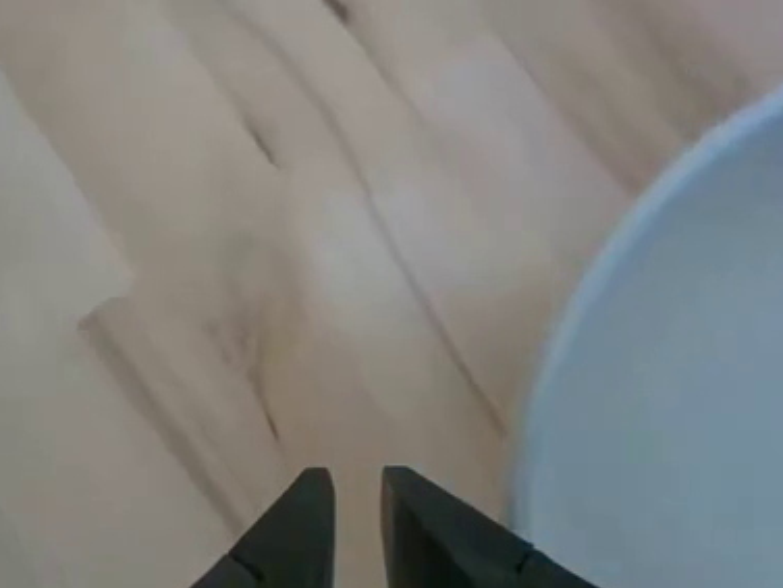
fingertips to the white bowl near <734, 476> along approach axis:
2.1 inches
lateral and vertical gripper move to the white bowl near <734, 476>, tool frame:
3.9 inches right, then 1.1 inches down
